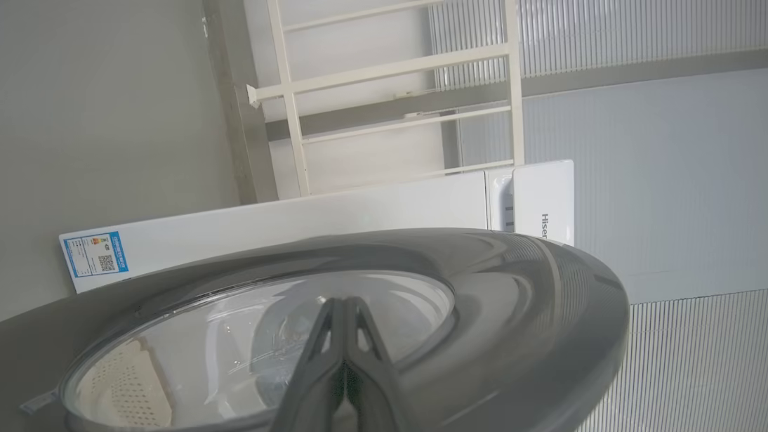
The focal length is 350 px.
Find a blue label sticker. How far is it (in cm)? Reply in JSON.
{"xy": [96, 253], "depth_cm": 55.5}
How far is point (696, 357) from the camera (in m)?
1.37
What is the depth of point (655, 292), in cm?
132.7
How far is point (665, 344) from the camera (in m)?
1.37
